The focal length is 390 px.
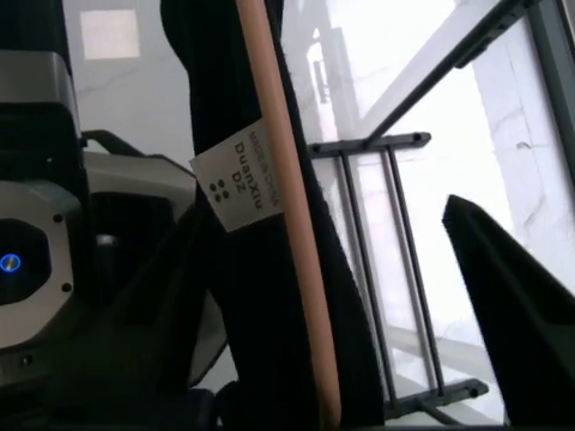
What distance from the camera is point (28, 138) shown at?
0.353 meters

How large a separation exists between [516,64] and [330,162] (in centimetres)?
85.7

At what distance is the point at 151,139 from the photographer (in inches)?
42.10

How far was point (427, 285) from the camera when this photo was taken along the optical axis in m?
1.189

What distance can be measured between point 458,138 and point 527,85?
39.0 cm

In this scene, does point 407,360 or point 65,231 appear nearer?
point 65,231

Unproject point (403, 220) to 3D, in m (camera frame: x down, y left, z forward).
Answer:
(0.017, -0.362, 1.206)

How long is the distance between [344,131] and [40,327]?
1.040 m

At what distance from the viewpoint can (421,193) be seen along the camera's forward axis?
123.8cm

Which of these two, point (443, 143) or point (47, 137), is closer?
point (47, 137)

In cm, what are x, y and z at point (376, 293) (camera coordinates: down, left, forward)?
(23.4, -26.7, 115.2)

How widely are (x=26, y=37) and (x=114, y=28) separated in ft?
2.850

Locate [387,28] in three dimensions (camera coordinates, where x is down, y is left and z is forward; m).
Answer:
(-0.646, -0.345, 1.320)

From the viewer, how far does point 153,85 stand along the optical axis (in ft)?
3.594

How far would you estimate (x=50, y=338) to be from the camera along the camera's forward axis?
13.02 inches

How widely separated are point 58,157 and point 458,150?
1235mm

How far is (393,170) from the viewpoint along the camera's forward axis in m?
1.228

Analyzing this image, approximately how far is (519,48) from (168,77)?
1278 millimetres

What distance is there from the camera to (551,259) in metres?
1.294

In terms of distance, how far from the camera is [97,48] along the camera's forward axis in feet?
3.520

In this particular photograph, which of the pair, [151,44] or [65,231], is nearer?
[65,231]
